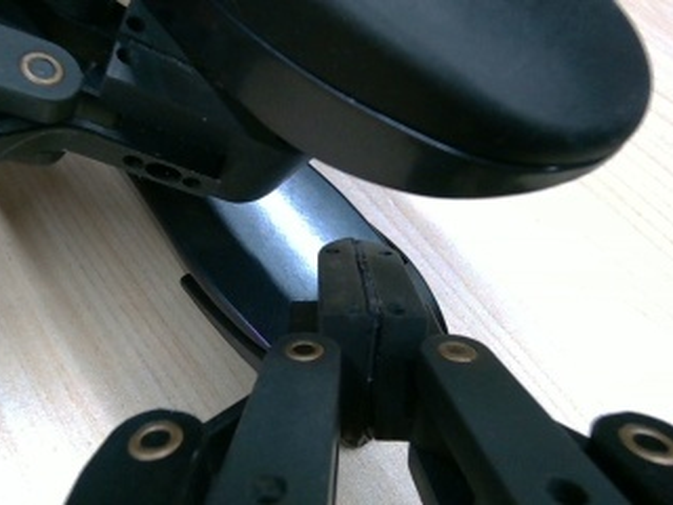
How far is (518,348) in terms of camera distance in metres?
0.134

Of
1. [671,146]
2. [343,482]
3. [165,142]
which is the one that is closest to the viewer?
[165,142]

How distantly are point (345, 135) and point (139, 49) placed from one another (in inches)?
1.48

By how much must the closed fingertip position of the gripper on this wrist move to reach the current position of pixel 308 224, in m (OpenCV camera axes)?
(-0.011, -0.014, 0.012)

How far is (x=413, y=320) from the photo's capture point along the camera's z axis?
0.214 ft

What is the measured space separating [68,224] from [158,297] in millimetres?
36

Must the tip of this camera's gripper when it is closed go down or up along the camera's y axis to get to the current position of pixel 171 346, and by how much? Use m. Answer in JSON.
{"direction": "down", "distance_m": 0.018}

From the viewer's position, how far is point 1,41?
0.211 feet

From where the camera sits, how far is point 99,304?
0.119 meters

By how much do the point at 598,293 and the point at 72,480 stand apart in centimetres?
15.4

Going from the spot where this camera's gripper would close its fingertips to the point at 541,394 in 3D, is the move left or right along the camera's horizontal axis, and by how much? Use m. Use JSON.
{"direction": "right", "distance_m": 0.053}

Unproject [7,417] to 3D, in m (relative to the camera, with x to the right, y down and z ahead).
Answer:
(-0.077, 0.039, 0.103)

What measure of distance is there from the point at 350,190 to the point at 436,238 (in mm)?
32

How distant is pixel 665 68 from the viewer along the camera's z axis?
211 millimetres

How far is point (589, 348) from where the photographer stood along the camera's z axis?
0.138 metres

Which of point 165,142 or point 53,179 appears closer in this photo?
point 165,142

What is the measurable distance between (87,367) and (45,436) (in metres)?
0.017

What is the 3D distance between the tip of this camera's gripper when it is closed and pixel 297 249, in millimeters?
17

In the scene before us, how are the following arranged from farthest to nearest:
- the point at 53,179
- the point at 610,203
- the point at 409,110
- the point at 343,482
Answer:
the point at 610,203
the point at 53,179
the point at 343,482
the point at 409,110

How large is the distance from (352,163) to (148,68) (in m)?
0.037

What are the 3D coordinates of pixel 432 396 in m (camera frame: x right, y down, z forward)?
(0.012, 0.019, 0.060)

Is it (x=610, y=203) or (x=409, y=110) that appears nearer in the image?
(x=409, y=110)

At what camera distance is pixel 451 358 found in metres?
0.062

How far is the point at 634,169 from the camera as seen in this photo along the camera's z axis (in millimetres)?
177

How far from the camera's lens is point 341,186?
0.150 meters

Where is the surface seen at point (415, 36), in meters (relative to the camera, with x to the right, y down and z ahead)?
(0.009, -0.026, 0.055)

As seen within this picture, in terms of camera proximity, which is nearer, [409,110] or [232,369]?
[409,110]
